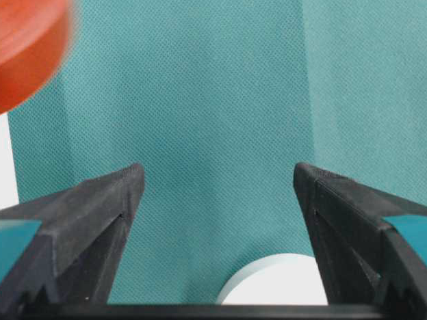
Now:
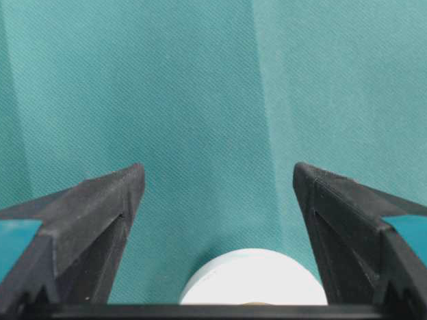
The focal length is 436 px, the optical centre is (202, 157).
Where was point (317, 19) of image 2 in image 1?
[366, 28]
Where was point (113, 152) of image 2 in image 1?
[156, 150]
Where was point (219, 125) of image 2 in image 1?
[264, 129]
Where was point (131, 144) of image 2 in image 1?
[175, 143]
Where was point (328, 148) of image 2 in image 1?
[372, 157]
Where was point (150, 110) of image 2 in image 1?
[195, 110]
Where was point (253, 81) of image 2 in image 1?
[300, 87]
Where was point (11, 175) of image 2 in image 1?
[54, 168]
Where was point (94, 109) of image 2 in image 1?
[140, 107]
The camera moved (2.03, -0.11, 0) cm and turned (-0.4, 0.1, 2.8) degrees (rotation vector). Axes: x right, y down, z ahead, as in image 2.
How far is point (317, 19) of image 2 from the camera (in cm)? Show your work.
Match in image 1: (366, 28)
Lens distortion: small
With the camera's turn undone = (366, 28) rotated by (0.4, -0.1, -2.8) degrees = (359, 17)
Shift in x = 359 − 317 = 42 px
Pixels from centre = 359 − 202 = 157 px
Depth = (focal length × move right − pixels from centre × move ahead) / shift = (436 × 2.03 − 157 × 0) / 42 = (885.08 − 0) / 42 = 885.08 / 42 = 21.1 cm
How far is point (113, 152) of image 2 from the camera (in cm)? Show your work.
Match in image 1: (156, 150)
Lens distortion: small
With the camera's turn undone = (156, 150) rotated by (0.4, -0.1, -2.8) degrees = (155, 149)
Shift in x = 155 − 113 = 42 px
Pixels from centre = 155 − 202 = -47 px
Depth = (focal length × move right − pixels from centre × move ahead) / shift = (436 × 2.03 − (-47) × 0) / 42 = (885.08 − 0) / 42 = 885.08 / 42 = 21.1 cm
